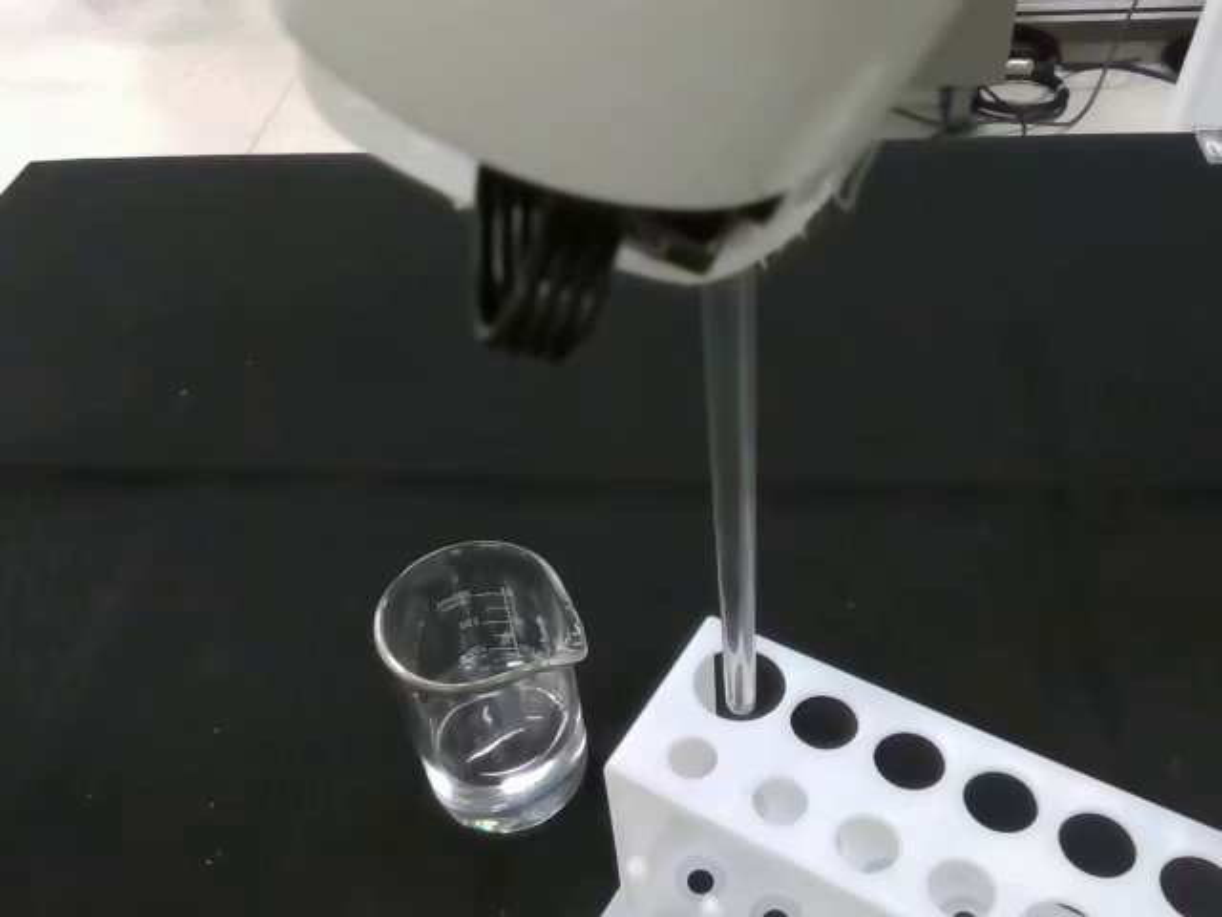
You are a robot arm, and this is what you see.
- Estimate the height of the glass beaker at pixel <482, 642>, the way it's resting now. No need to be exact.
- 10 centimetres.
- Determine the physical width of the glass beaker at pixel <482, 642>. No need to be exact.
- 7 centimetres.
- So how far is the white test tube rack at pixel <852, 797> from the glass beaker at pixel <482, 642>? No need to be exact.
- 17 centimetres.
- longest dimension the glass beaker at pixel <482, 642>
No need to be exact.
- 11 centimetres.
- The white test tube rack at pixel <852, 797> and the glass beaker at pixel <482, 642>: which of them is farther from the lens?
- The glass beaker.
